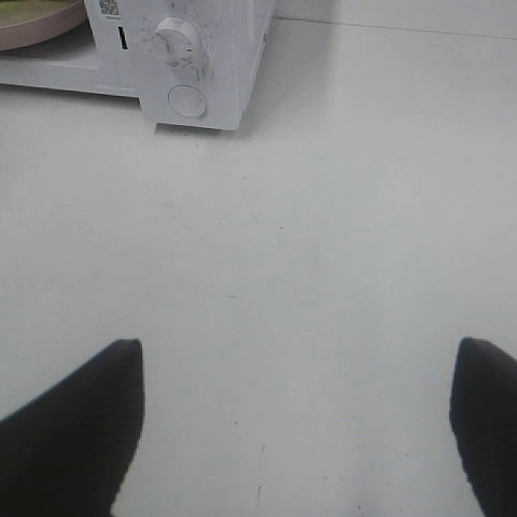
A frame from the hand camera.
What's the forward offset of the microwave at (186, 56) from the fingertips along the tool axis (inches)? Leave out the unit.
14.4
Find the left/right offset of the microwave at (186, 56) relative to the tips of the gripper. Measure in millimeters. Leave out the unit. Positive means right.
-85
